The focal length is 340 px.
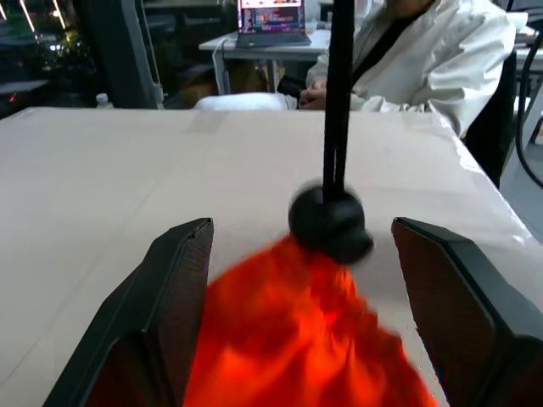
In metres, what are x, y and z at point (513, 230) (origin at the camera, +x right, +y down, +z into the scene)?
(0.221, 0.024, 0.303)

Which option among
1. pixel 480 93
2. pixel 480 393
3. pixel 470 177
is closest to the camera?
pixel 480 393

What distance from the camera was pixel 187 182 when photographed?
15.38 inches

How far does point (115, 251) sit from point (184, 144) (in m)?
0.223

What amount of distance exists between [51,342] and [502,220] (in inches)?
15.25

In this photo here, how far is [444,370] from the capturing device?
75mm

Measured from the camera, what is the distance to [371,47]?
1.043 m

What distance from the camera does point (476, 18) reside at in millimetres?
789

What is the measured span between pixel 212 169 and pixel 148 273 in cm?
35.5

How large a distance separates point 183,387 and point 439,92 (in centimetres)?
85.6

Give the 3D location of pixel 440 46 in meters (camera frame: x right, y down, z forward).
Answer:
(0.416, -0.387, 0.815)

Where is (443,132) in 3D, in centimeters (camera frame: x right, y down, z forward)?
(25.1, -10.4, 48.6)

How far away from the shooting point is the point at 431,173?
15.33 inches

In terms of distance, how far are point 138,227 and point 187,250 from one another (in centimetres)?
26.8

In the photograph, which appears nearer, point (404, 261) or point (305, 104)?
point (404, 261)

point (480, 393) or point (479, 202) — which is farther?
point (479, 202)

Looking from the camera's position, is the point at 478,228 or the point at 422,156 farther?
the point at 422,156

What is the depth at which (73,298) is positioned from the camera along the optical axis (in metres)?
0.254

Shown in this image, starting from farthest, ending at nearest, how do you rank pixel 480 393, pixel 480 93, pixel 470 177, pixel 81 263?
1. pixel 480 93
2. pixel 470 177
3. pixel 81 263
4. pixel 480 393

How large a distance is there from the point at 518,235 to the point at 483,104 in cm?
58.8

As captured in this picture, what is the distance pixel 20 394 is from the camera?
197mm

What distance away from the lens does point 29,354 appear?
21.7cm

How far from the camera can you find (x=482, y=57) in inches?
30.06
